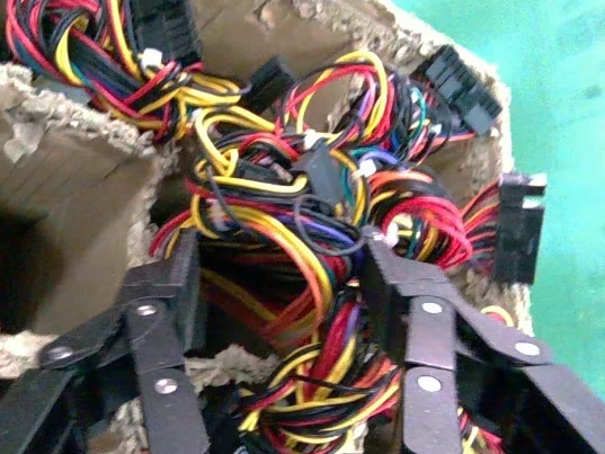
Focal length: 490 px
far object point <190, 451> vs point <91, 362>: point <91, 362>
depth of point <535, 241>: 10 inches
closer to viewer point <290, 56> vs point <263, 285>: point <263, 285>
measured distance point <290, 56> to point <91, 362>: 8 inches
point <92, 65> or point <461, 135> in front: point <92, 65>
